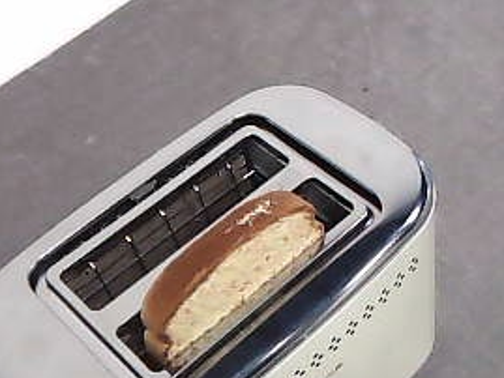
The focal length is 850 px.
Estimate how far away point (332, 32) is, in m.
0.834
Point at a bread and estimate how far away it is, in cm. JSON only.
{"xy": [272, 232], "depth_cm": 40.7}
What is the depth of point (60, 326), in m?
0.438
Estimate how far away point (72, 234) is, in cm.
47.4
